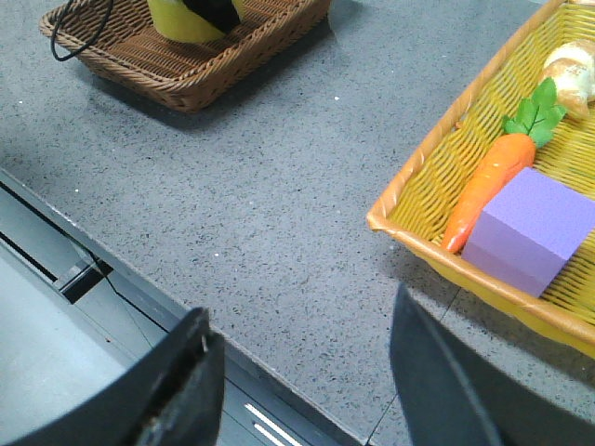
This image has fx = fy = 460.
Input: In the photo, does the purple block appear to the left of the hand?
A: Yes
B: No
Output: B: No
Input: In the photo, does the yellow basket @ column 412, row 211 appear to the left of the hand?
A: No
B: Yes
Output: A: No
Input: In the photo, does the croissant @ column 569, row 65 appear to the left of the hand?
A: Yes
B: No
Output: B: No
Input: To point directly at the croissant @ column 569, row 65, which way does the arm need to shift in the wrist camera view, upward or downward?
A: up
B: down
Output: A: up
Input: How far in front of the end effector tip, along its axis, is the croissant @ column 569, row 65?
A: 36.2 centimeters
B: 17.5 centimeters
Output: A: 36.2 centimeters
